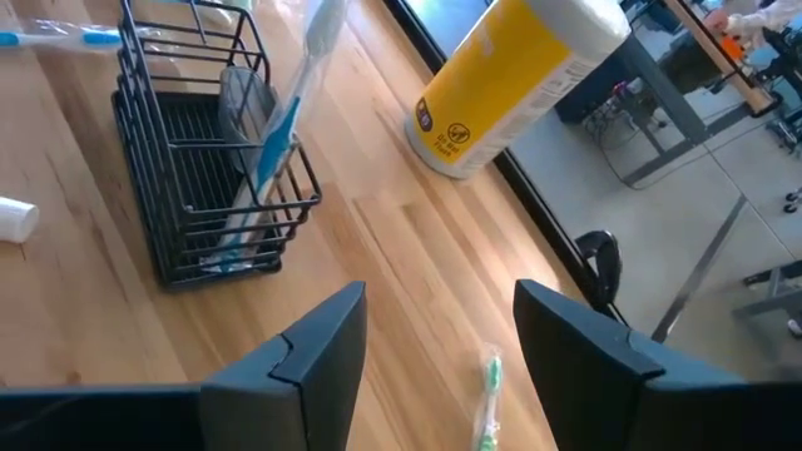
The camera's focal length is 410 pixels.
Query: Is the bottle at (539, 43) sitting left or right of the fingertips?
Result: Going by the photo, right.
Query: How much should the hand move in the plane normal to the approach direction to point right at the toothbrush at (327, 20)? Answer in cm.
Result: You'd move 4.9 centimetres to the left and 7.9 centimetres up.
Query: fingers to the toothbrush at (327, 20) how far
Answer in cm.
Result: Around 14.5 centimetres to the toothbrush at (327, 20).
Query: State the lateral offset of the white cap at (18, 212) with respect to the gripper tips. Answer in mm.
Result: From here, 221 millimetres to the left.
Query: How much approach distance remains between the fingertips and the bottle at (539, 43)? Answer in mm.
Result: About 262 millimetres, forward only.
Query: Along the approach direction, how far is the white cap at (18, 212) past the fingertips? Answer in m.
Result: It's 0.107 metres.
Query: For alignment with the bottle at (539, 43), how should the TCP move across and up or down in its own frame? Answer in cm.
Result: Aligning the claw with the bottle at (539, 43) in the tool frame takes 9.4 centimetres to the right and 7.9 centimetres up.
